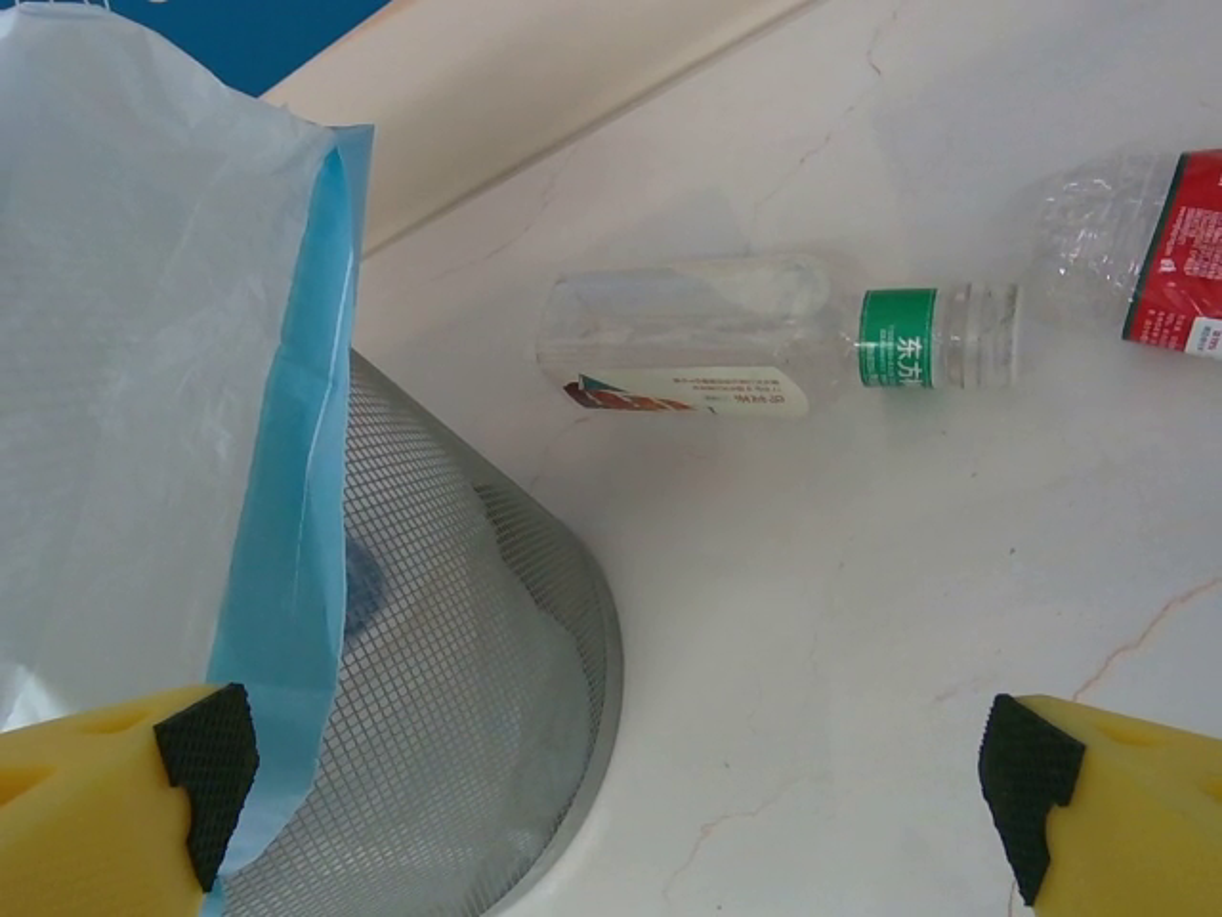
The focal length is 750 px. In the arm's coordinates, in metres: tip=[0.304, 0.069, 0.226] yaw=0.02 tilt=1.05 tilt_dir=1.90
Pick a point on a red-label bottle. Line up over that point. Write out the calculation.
Red-label bottle: pixel (1146, 237)
Spot straight below the gripper: (908, 821)
Error right in the picture ≈ 0.119 m
Error up in the picture ≈ 0.177 m
Picture right, in the arm's axes = (cos(yaw), sin(yaw)) = (cos(0.02), sin(0.02)) = (1.000, 0.020)
Picture up, in the arm's axes = (-sin(yaw), cos(yaw)) = (-0.020, 1.000)
Move = error right × picture right + error up × picture up = 0.119 × (1.000, 0.020) + 0.177 × (-0.020, 1.000) = (0.115, 0.179) m
Goal = tip + move = (0.304, 0.069) + (0.115, 0.179) = (0.419, 0.248) m
Length of the move = √(0.115² + 0.179²) = 0.213 m
Already lined up (within 0.02 m)? 0.213 ≥ 0.02, so no
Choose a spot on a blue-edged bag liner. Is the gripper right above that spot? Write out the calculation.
Blue-edged bag liner: pixel (174, 344)
Spot straight below the gripper: (908, 821)
Error right in the picture ≈ -0.081 m
Error up in the picture ≈ 0.072 m
Picture right, in the arm's axes = (cos(yaw), sin(yaw)) = (cos(0.02), sin(0.02)) = (1.000, 0.020)
Picture up, in the arm's axes = (-sin(yaw), cos(yaw)) = (-0.020, 1.000)
Move = error right × picture right + error up × picture up = -0.081 × (1.000, 0.020) + 0.072 × (-0.020, 1.000) = (-0.082, 0.070) m
Goal = tip + move = (0.304, 0.069) + (-0.082, 0.070) = (0.222, 0.139) m
Length of the move = √((-0.082)² + 0.070²) = 0.108 m
Lined up (within 0.02 m)? 0.108 ≥ 0.02, so no
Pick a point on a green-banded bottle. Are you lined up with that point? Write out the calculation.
Green-banded bottle: pixel (688, 335)
Spot straight below the gripper: (908, 821)
Error right in the picture ≈ -0.051 m
Error up in the picture ≈ 0.194 m
Picture right, in the arm's axes = (cos(yaw), sin(yaw)) = (cos(0.02), sin(0.02)) = (1.000, 0.020)
Picture up, in the arm's axes = (-sin(yaw), cos(yaw)) = (-0.020, 1.000)
Move = error right × picture right + error up × picture up = -0.051 × (1.000, 0.020) + 0.194 × (-0.020, 1.000) = (-0.055, 0.193) m
Goal = tip + move = (0.304, 0.069) + (-0.055, 0.193) = (0.249, 0.262) m
Length of the move = √((-0.055)² + 0.193²) = 0.201 m
Lined up (within 0.02 m)? 0.201 ≥ 0.02, so no
